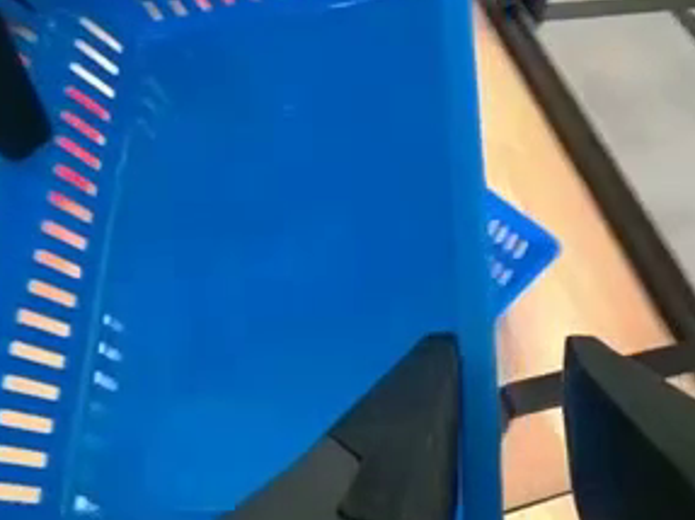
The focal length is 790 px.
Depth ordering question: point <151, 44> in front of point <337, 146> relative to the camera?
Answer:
no
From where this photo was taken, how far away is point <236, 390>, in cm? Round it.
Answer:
17
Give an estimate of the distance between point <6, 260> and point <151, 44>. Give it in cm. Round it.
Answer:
8
